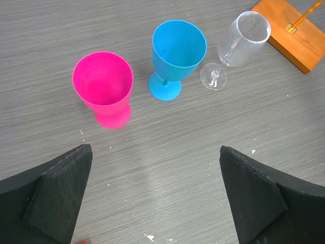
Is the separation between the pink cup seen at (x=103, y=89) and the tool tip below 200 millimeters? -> No
